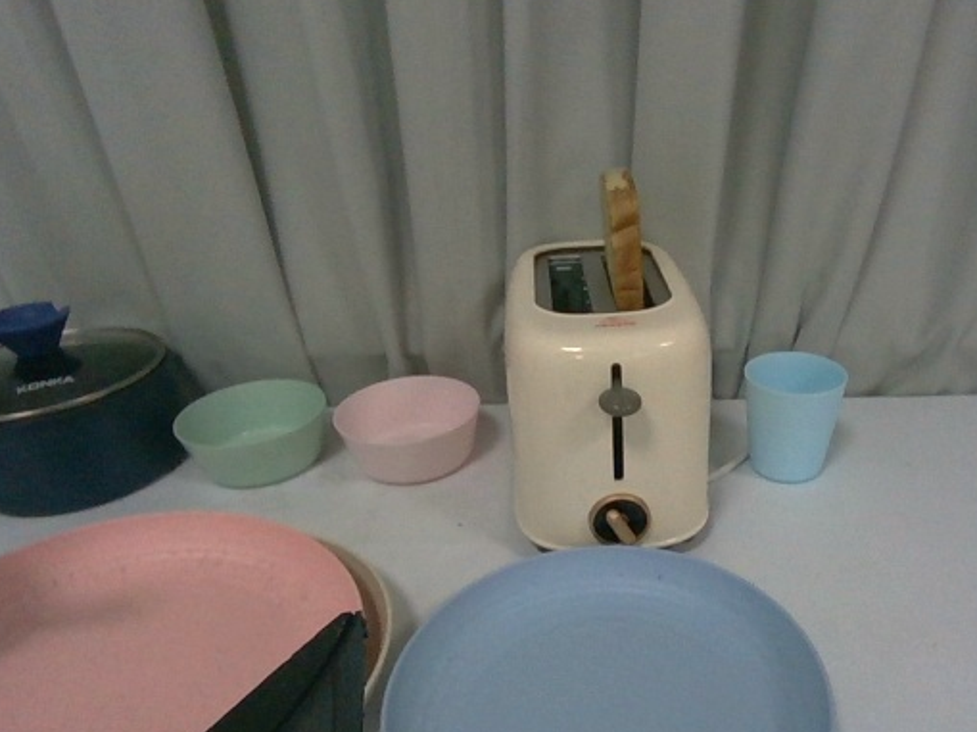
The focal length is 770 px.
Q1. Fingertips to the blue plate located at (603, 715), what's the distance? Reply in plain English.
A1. 0.325 meters.

